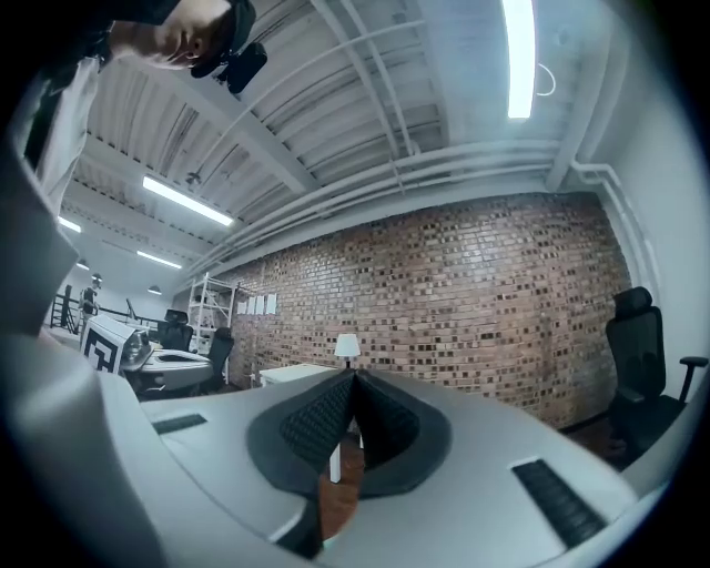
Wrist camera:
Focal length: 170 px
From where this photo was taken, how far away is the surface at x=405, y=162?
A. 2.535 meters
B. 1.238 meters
B. 1.238 meters
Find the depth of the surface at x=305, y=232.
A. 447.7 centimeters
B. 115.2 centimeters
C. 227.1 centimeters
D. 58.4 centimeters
C. 227.1 centimeters
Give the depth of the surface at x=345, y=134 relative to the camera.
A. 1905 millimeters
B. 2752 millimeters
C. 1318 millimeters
C. 1318 millimeters
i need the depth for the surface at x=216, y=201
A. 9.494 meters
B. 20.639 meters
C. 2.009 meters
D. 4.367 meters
C. 2.009 meters
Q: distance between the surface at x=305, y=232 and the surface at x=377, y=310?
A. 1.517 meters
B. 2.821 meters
A. 1.517 meters
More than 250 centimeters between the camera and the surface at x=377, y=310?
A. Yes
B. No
B. No
